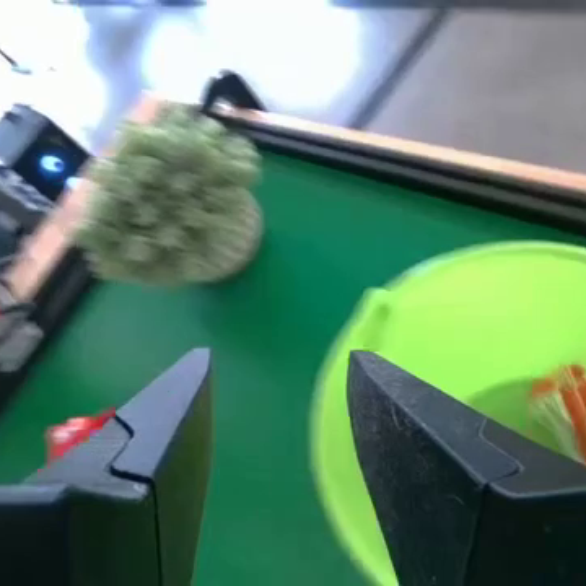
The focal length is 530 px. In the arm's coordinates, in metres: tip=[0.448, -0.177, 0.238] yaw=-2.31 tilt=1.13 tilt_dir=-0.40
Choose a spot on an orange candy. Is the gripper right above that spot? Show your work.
Orange candy: pixel (583, 409)
Where the gripper would land: (526, 564)
Offset right in the picture ≈ 0.049 m
Offset up in the picture ≈ 0.059 m
Picture right, in the arm's axes = (cos(yaw), sin(yaw)) = (cos(-2.31), sin(-2.31)) = (-0.674, -0.739)
Picture up, in the arm's axes = (-sin(yaw), cos(yaw)) = (0.739, -0.674)
Move = offset right * picture right + offset up * picture up = 0.049 * (-0.674, -0.739) + 0.059 * (0.739, -0.674) = (0.011, -0.076) m
Target = tip + move = (0.448, -0.177) + (0.011, -0.076) = (0.459, -0.253) m
Distance to move = sqrt(0.011^2 + (-0.076)^2) = 0.077 m
Lined up (within 0.02 m)? 0.077 >= 0.02, so no
